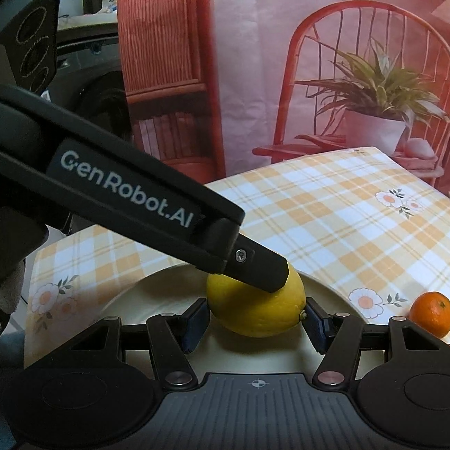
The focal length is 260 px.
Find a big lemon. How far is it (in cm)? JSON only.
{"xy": [250, 311], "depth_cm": 12.1}
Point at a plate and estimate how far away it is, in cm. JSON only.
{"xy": [173, 288], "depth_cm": 18.0}
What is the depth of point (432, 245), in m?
0.237
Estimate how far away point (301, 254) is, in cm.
23.1
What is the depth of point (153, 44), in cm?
35.9
